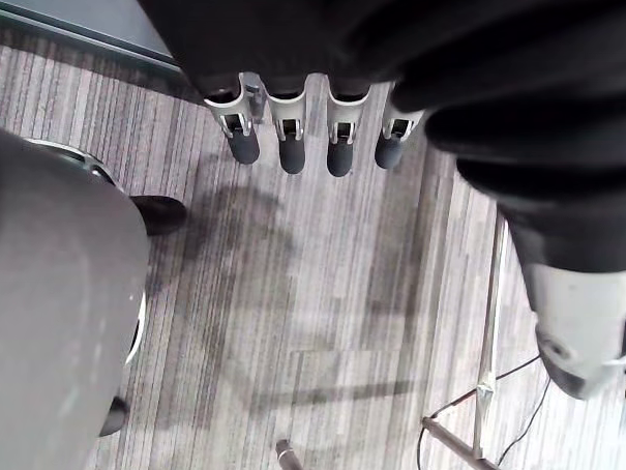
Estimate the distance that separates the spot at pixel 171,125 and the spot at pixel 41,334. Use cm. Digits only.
49.3
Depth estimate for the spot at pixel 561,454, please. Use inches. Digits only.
36.9
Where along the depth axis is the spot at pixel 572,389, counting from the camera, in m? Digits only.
0.114
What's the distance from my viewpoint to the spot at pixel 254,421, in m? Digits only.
0.616
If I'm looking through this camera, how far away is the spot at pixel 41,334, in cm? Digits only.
14.2
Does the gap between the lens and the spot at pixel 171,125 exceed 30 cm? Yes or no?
yes
